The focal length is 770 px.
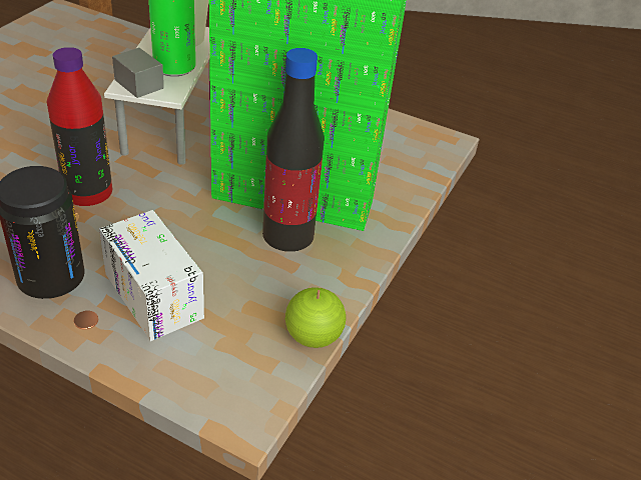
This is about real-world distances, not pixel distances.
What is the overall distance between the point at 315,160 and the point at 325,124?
0.049 meters

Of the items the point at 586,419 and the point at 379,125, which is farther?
the point at 586,419

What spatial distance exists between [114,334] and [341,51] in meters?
0.361

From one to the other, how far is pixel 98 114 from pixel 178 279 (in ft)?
0.767

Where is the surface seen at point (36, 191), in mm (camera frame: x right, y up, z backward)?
(-269, 46, -718)

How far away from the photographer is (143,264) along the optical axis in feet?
2.434

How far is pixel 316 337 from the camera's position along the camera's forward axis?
29.09 inches

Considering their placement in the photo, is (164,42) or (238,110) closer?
(238,110)

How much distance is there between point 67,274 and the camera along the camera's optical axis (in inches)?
30.44

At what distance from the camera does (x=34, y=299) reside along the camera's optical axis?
0.785 meters

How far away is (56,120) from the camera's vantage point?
825mm

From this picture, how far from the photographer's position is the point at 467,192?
7.411 ft

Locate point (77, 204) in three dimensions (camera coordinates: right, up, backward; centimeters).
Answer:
(-28.8, 4.2, -90.0)

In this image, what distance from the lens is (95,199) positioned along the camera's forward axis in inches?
35.41

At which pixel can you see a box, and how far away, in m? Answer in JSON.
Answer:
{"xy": [152, 274], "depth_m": 0.733}

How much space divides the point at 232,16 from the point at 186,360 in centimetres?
34.5

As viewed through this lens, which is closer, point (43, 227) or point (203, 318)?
point (43, 227)

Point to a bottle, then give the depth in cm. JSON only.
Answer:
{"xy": [79, 130], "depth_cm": 83.1}

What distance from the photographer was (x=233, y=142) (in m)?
0.868

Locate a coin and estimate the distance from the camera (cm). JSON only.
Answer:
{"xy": [85, 320], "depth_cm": 76.8}
